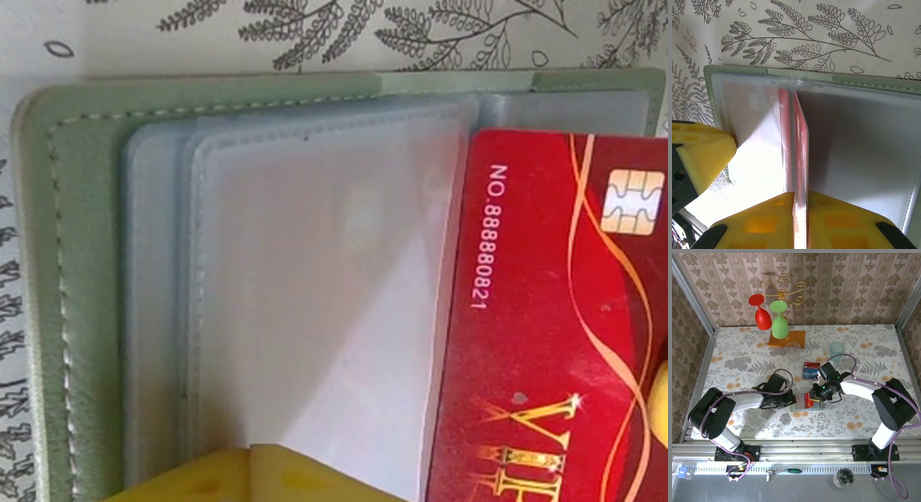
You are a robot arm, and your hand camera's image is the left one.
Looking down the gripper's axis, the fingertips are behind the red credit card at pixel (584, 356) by 1.1 inches.
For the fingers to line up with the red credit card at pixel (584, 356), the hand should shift 2.3 inches right.
